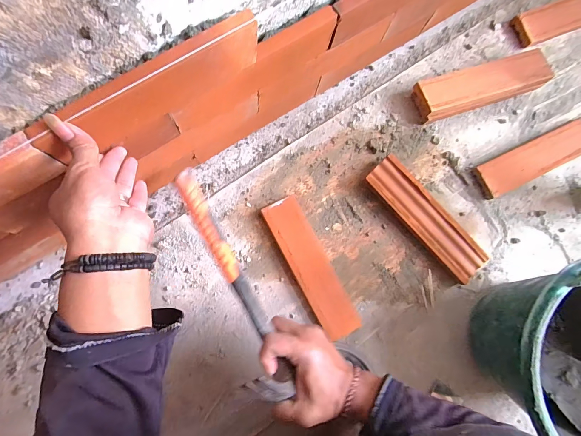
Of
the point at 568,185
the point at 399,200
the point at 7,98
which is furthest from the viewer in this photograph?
the point at 568,185

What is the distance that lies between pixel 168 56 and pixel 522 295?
490mm

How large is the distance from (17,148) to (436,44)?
651 millimetres

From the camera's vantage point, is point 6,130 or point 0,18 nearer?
point 0,18

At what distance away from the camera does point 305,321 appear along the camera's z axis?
1.594ft

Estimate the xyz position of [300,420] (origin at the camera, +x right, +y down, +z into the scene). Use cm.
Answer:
(1.0, 21.4, 32.6)

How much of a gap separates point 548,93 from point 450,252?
0.349 m

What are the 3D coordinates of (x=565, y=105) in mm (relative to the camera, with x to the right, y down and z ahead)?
(481, -197, 578)

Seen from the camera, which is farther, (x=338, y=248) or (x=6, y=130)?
(x=338, y=248)

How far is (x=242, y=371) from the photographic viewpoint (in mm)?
469

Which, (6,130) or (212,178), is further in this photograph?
(212,178)

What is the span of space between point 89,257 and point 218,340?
1.002 ft

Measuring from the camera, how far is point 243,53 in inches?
12.72

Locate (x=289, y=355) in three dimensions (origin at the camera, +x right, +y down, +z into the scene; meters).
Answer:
(-0.003, 0.151, 0.338)

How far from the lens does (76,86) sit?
0.855 ft

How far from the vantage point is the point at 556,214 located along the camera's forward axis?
542mm

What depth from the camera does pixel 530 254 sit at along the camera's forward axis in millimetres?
528

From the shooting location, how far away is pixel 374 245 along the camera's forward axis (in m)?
0.515

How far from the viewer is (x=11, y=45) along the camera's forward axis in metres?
0.201

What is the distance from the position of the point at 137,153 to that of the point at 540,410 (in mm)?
518

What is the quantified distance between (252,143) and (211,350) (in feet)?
1.120

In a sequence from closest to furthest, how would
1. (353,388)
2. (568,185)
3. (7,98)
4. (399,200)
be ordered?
(7,98), (353,388), (399,200), (568,185)

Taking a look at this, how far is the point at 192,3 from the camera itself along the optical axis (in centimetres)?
26.8
